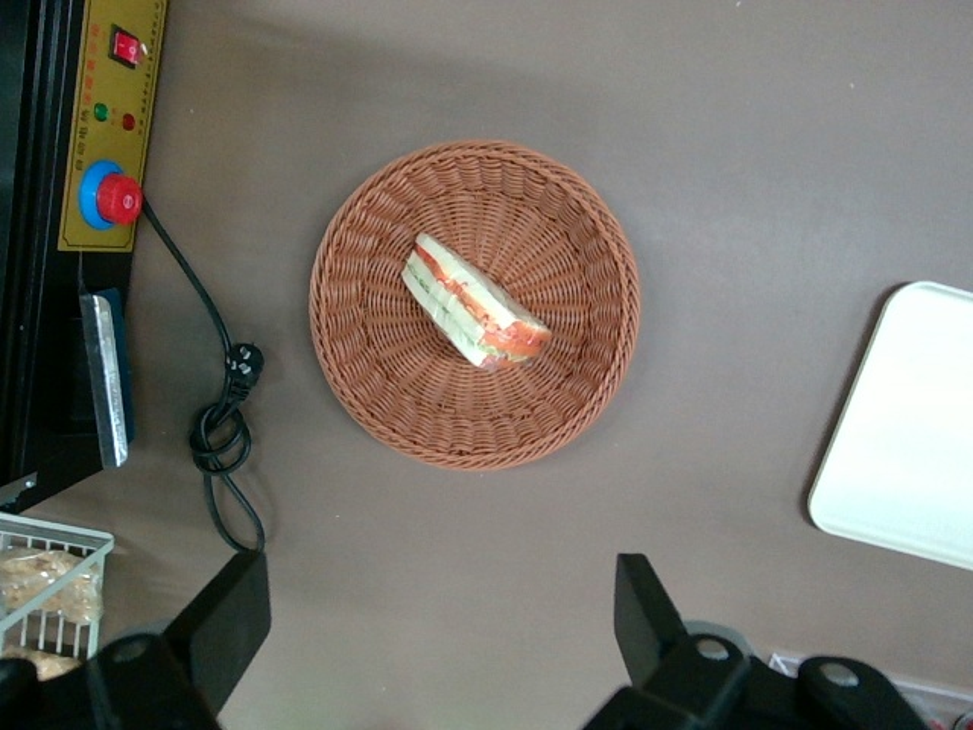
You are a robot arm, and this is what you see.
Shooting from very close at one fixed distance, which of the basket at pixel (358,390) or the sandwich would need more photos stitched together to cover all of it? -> The basket.
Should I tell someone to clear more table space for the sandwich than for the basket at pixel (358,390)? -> No.
